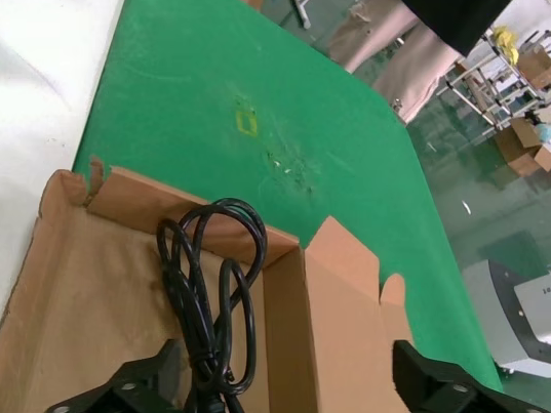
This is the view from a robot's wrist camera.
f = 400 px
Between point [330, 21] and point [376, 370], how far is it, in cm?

346.5 centimetres

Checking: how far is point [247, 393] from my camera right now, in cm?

It's 31.6 centimetres away.

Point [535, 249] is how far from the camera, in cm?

It's roughly 353.8 centimetres from the lens.

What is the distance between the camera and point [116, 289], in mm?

Approximately 284 millimetres.

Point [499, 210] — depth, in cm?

The camera is 352.8 centimetres from point [499, 210].

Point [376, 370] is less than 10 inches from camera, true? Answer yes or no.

no

